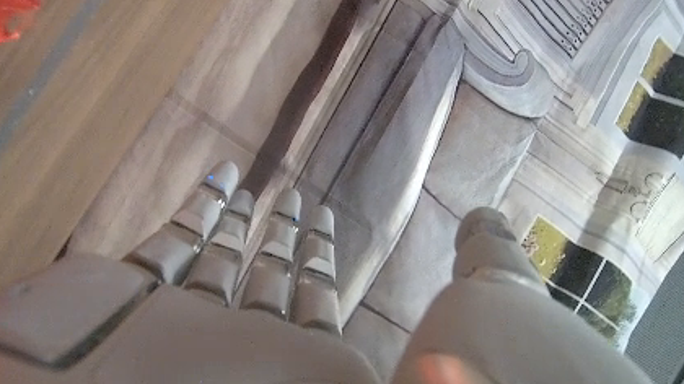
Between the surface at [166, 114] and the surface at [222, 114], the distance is 76 mm.
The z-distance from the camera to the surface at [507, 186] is 640 mm.
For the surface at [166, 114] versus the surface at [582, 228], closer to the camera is the surface at [166, 114].
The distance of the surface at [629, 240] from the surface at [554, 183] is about 142 mm.
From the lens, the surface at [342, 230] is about 536 mm away.
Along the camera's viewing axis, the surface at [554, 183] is 659 mm out.
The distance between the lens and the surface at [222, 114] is 505 mm.
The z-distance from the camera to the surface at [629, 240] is 657 mm.
